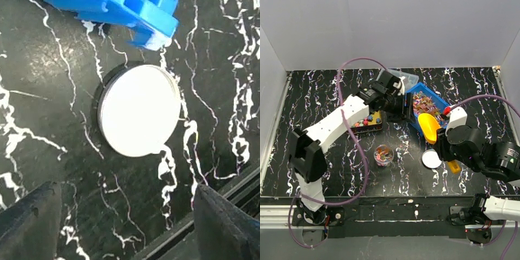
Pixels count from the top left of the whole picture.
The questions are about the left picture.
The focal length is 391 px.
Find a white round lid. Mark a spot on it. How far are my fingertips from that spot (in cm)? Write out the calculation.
Where the fingertips would meet: pixel (125, 192), depth: about 14.9 cm
White round lid: pixel (139, 109), depth: about 35.9 cm
Forward = object depth - fingertip depth = 35.9 - 14.9 = 21.0 cm
Right of the fingertips: about 0.9 cm
Down from the fingertips: about -5.1 cm
Distance = sqrt(forward^2 + right^2 + down^2) = sqrt(21.0^2 + 0.9^2 + (-5.1)^2) = 21.6 cm
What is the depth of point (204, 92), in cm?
40.4
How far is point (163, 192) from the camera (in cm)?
41.8
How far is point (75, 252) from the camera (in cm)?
37.8
